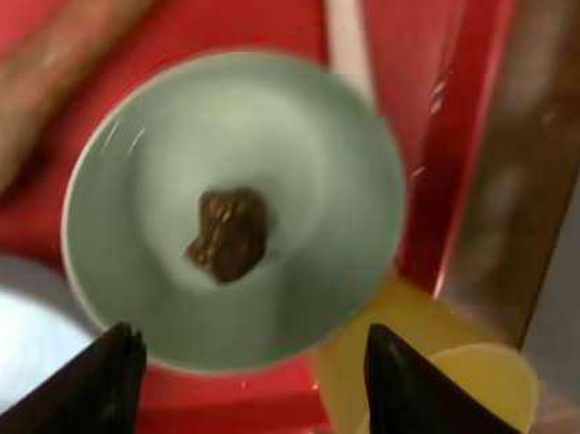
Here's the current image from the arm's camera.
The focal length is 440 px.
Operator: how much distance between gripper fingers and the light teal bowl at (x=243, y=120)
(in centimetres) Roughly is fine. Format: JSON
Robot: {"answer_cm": 11}
